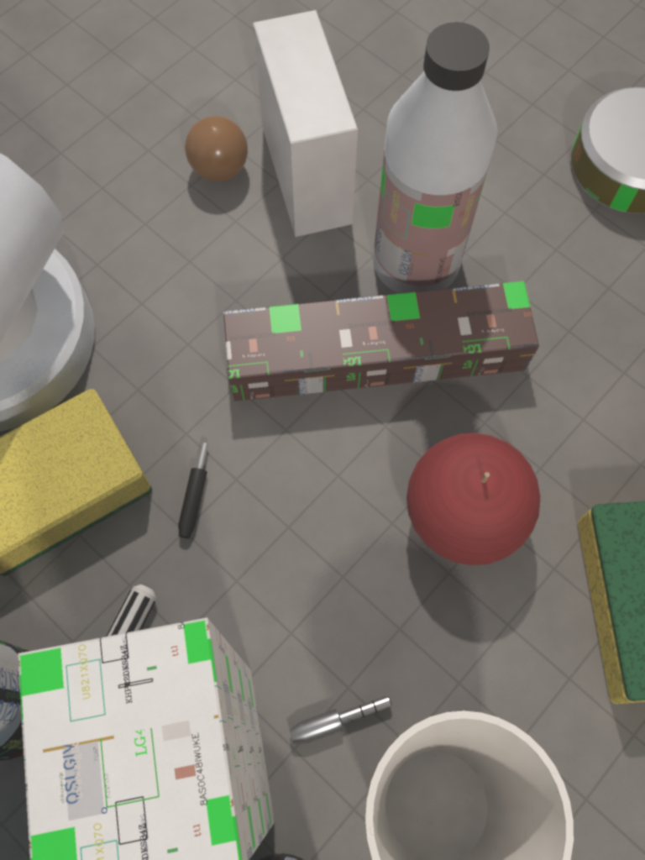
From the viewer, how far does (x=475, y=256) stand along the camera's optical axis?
22.59 inches

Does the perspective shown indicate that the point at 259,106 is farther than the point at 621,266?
Yes

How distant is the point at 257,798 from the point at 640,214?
1.486ft

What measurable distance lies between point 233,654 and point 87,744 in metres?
0.11

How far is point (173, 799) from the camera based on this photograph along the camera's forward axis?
27.1cm

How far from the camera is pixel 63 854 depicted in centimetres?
26.5

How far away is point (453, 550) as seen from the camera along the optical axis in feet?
1.49

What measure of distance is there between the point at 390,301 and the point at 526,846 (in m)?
0.30

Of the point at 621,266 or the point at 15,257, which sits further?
the point at 621,266

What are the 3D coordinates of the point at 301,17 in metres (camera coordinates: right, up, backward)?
(-0.013, 0.255, -0.524)

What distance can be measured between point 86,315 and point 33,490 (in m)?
0.12

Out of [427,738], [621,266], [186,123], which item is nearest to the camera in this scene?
[427,738]

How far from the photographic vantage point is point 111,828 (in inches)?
10.54

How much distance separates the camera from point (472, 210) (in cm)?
49.1

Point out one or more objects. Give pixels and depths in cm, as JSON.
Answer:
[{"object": "bottle", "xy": [435, 164], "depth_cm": 43.9}, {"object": "box", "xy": [144, 748], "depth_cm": 27.6}]

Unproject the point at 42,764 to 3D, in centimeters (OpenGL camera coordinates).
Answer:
(-9.1, -10.8, -27.4)

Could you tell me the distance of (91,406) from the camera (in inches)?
19.55

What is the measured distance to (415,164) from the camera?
1.454ft
